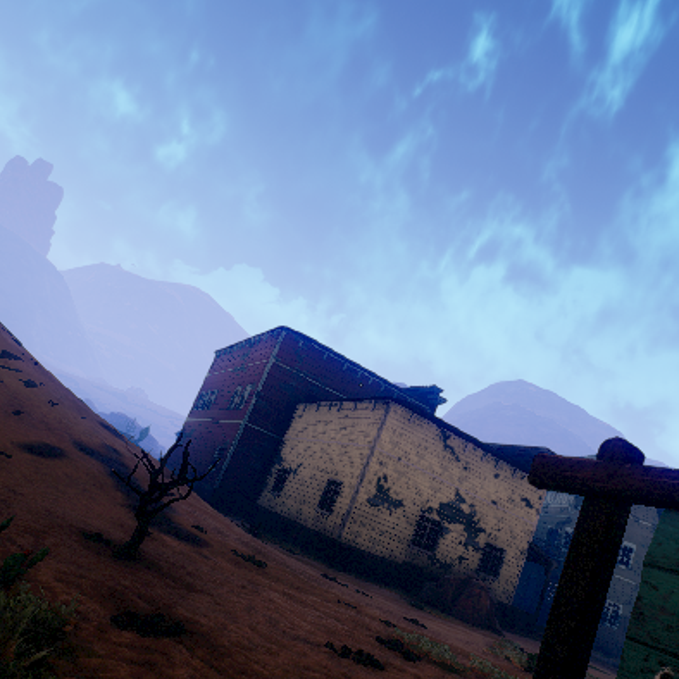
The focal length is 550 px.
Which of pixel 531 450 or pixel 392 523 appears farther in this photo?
pixel 531 450

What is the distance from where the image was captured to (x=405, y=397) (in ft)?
120

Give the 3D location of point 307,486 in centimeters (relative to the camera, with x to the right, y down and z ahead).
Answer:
(-146, 706, 2535)

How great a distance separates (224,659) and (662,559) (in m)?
4.60

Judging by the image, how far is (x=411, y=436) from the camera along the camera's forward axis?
2287 cm

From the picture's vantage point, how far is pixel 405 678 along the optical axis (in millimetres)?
6884

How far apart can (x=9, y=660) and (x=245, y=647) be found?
2.96m

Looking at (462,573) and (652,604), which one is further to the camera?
(462,573)

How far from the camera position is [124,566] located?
7470 mm

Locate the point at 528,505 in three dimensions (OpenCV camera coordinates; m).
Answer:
(9.18, 8.13, 25.37)

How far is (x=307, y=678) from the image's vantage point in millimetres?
5375

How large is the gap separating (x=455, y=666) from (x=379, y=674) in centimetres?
312

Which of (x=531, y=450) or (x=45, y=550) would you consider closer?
(x=45, y=550)

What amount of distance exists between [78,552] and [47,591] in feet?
7.58

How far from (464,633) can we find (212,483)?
19177 millimetres

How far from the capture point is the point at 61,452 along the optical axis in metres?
13.5

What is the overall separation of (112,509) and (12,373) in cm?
792

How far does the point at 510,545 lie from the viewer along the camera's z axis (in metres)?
24.6

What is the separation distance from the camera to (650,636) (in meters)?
1.55

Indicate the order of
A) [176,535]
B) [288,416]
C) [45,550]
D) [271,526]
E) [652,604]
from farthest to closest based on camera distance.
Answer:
[288,416] > [271,526] > [176,535] > [45,550] > [652,604]

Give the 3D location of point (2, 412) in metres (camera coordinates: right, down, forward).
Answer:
(-8.33, 1.93, 14.04)

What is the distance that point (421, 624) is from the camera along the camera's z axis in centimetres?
1275

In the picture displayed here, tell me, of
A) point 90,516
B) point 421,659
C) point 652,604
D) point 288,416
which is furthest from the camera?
point 288,416
